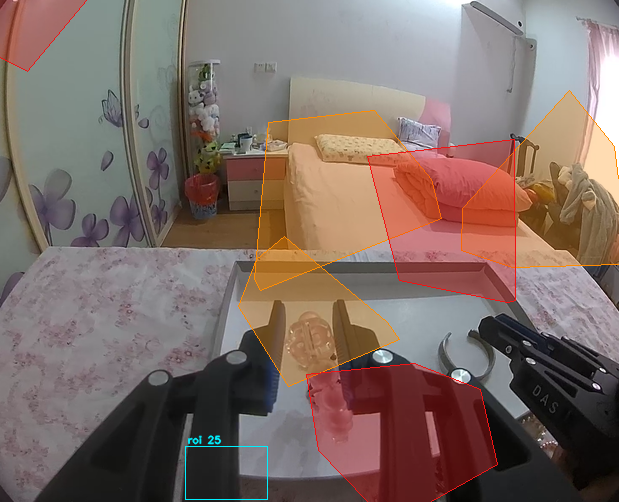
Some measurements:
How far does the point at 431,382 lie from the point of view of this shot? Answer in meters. 0.07
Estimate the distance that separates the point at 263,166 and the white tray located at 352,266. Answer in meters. 1.67
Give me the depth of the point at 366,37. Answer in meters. 1.55
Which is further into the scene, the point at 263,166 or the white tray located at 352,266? point at 263,166
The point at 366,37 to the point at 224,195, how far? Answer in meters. 1.79
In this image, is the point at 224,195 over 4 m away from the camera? Nope
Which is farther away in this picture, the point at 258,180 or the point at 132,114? point at 258,180
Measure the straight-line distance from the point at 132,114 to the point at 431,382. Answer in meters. 1.54
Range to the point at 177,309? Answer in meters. 0.25
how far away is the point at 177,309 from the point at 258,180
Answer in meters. 1.71
